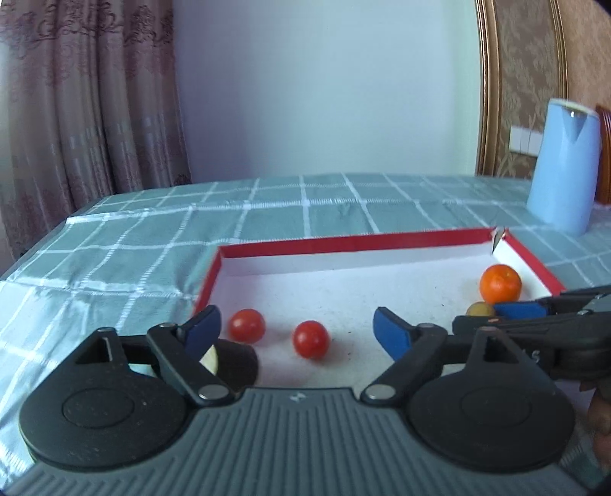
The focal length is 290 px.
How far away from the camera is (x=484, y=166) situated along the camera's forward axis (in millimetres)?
839

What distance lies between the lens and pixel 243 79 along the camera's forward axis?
3.318 ft

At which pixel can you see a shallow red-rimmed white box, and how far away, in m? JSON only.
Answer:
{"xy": [344, 241], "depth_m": 0.279}

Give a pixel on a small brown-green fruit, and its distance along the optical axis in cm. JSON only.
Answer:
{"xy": [480, 308], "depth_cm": 18.5}

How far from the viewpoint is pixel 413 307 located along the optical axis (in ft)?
0.757

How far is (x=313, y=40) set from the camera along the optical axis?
88.3 centimetres

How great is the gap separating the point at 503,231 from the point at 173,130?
50.50 inches

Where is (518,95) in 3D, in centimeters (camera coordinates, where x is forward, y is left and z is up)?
(68.3, -78.5, 52.1)

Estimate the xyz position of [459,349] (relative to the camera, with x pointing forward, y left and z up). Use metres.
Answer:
(0.082, -0.056, -0.037)

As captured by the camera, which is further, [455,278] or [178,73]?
[178,73]

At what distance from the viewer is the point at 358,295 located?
0.249 m

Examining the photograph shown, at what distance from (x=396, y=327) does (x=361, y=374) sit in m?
0.086

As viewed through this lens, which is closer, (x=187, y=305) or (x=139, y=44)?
(x=187, y=305)

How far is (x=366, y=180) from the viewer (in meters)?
0.557

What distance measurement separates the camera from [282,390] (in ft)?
0.203

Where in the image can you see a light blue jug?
(564, 164)

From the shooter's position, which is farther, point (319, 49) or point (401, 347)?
point (319, 49)

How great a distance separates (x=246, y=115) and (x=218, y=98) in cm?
15.6

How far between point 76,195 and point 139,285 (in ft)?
2.197

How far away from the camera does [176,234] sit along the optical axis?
37.4cm
